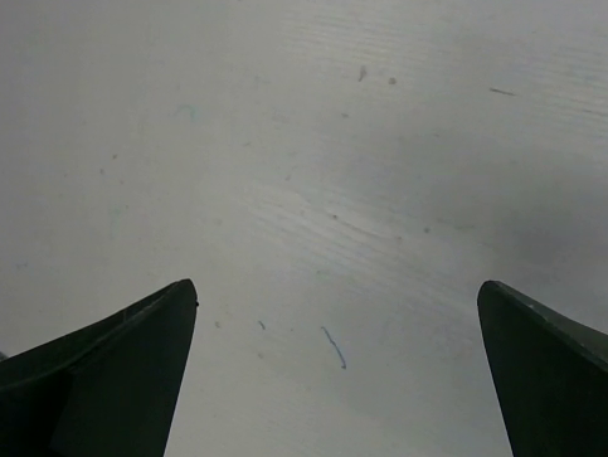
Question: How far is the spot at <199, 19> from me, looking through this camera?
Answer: Looks like 27 cm.

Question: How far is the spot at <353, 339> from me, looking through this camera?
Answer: Looks like 24 cm.

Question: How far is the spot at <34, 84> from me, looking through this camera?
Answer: Looks like 34 cm.

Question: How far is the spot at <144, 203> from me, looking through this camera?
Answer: Looks like 30 cm.

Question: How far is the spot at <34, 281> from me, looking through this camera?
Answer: Looks like 37 cm.

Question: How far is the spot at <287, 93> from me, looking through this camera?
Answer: Looks like 24 cm.

